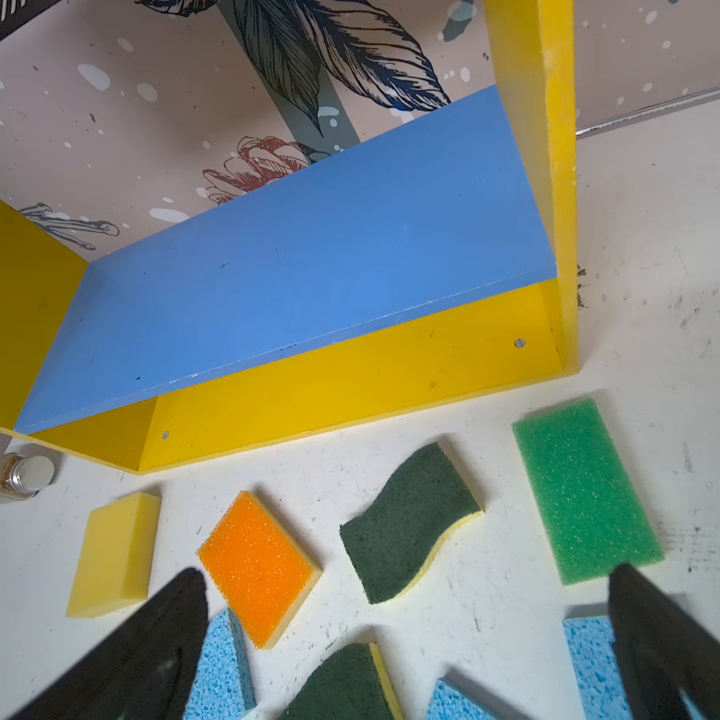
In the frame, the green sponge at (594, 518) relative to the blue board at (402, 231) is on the right.
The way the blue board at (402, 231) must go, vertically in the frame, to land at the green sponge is down.
